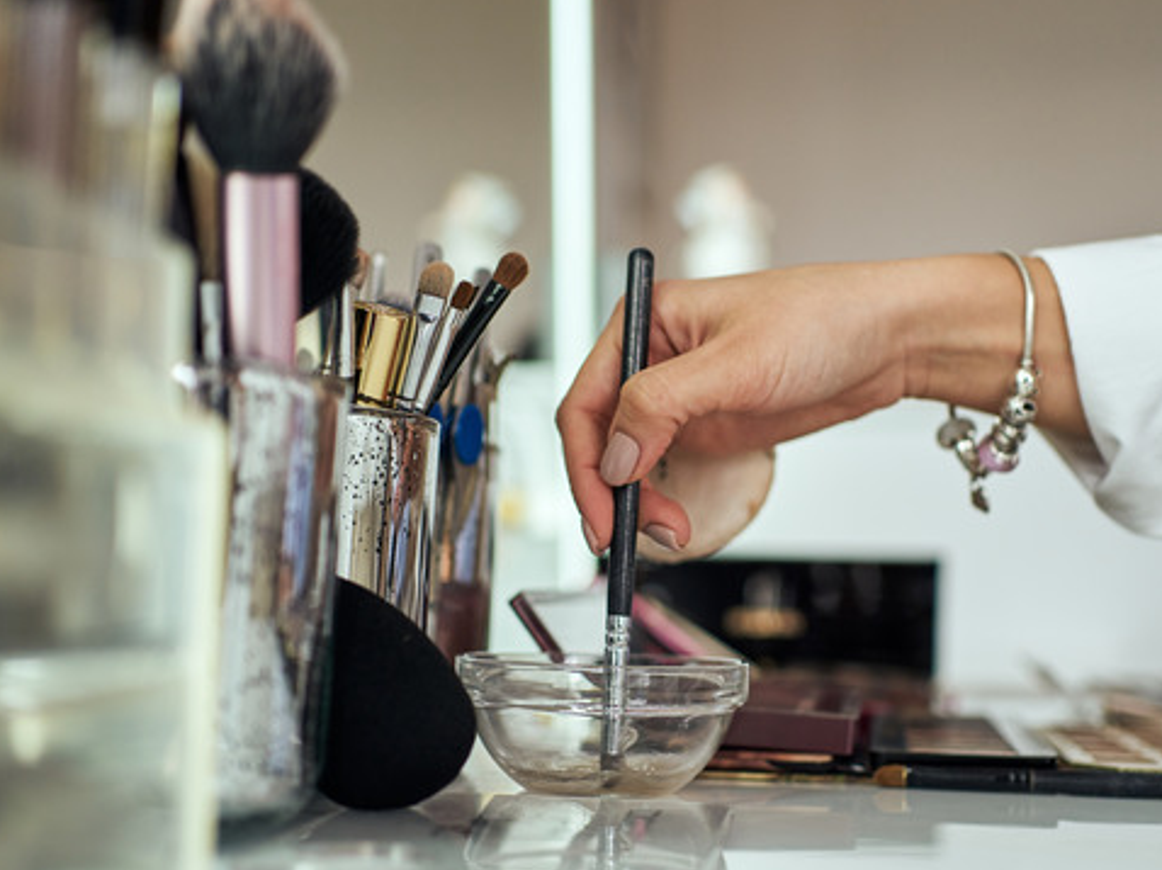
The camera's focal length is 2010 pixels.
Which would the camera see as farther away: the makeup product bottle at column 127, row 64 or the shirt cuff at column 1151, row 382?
shirt cuff

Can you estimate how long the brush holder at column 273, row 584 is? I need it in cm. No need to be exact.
11

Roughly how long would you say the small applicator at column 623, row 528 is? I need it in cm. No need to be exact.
17

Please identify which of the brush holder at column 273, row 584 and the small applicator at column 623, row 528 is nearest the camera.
brush holder

